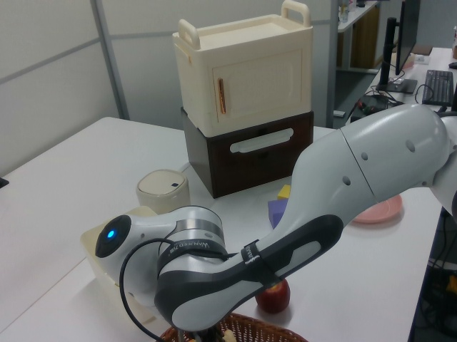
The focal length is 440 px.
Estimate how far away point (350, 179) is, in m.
0.521
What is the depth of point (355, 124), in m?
0.546
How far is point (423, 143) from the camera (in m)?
0.505
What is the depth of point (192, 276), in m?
0.536
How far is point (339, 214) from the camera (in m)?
0.526
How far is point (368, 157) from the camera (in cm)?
51.5
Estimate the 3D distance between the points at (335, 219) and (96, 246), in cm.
32.9
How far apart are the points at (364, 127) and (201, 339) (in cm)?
44.9
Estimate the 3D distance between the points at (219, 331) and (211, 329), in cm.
6.0
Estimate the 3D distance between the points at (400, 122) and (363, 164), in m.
0.065
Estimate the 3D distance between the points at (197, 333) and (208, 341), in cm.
2.6
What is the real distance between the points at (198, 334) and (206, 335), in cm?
4.9
